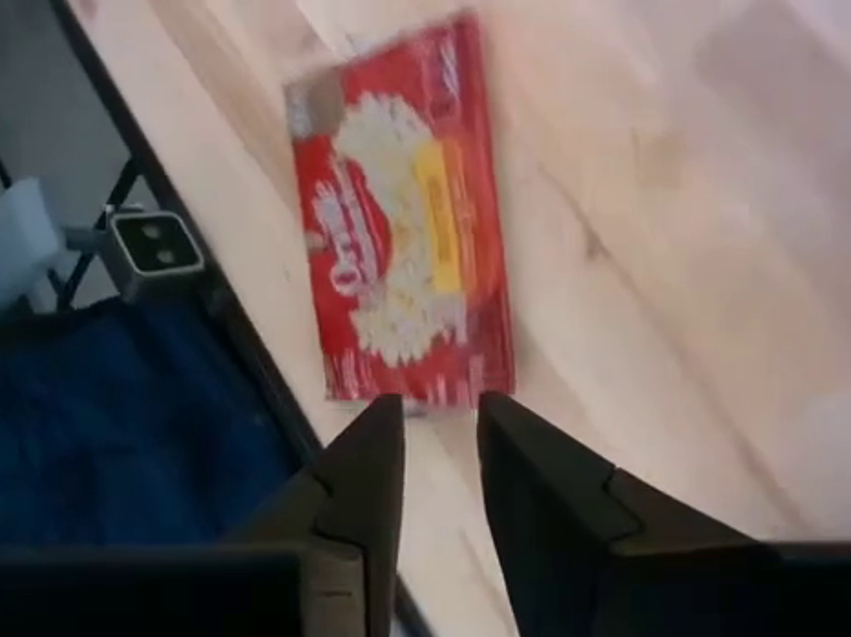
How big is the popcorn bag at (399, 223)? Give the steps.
True size ≈ 15.2 cm
Opposite edges: (380, 48), (420, 402)
Apparent size = √((420 - 380)² + (402 - 48)²) = 356 px
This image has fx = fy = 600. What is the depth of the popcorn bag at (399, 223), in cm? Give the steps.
Distance from the camera = focal length × true size / apparent size = 600 × 15.2 / 356 = 25.6 cm
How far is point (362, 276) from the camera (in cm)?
27.2
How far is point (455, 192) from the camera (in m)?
0.241
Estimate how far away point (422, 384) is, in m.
0.254
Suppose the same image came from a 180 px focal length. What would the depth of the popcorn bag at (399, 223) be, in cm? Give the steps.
Distance from the camera = focal length × true size / apparent size = 180 × 15.2 / 356 = 7.7 cm
